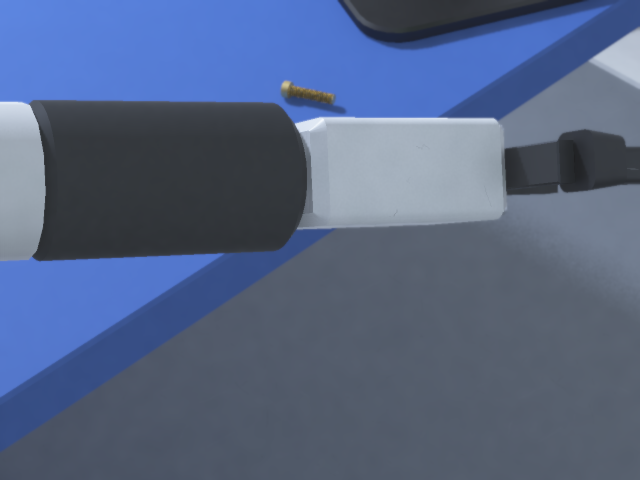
[request] does the camera sit more than 100 centimetres from the bolt at (x=306, y=93)
Return a boolean.
[reply] False
[request] Give me the depth of the point at (x=160, y=190). [centimeters] A rough figure will do. Spell it out.
[reply] Thirty-five centimetres
[request] In the actual world, the bolt at (x=306, y=93) is how far from the point at (x=160, y=190), in centimeters? A rough figure will do. Spell it out.
[reply] Thirty-nine centimetres
[request] Which has the larger depth value, the point at (x=118, y=193) or the point at (x=320, y=473)?
[reply] The point at (x=320, y=473)
[request] how far away is the point at (x=287, y=300) from the point at (x=118, y=193)
[centimeters] A rough figure will do. Spell it out.
[reply] One hundred fifty-two centimetres
[request] Is the point at (x=536, y=8) at less than 30 centimetres from the camera? Return a boolean.
[reply] False
